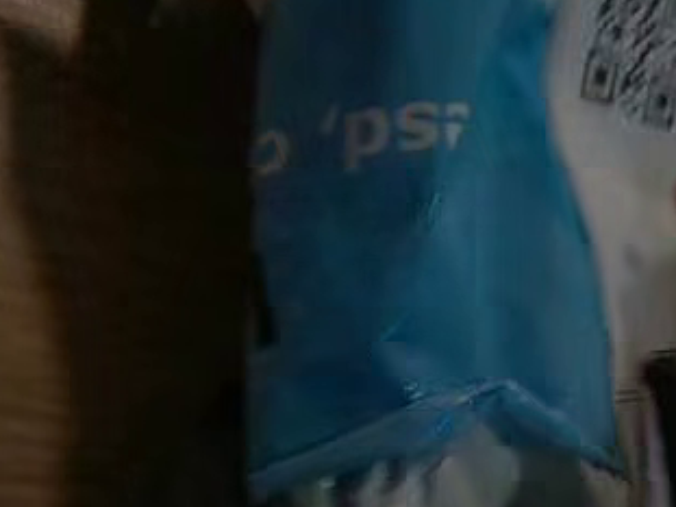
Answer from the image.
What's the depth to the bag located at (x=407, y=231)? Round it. 8 cm
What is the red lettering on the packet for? The lettering is whitish, not red.
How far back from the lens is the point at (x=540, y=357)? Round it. 9 cm
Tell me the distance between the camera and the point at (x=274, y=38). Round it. 9 cm
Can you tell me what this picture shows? A dim, blurry close-up of a shiny blue packet with pale lettering, with a brown, shadowed surface to the left and something whitish with a black-and-white code pattern to the right.
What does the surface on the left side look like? Brown and wood-like, mostly in shadow.
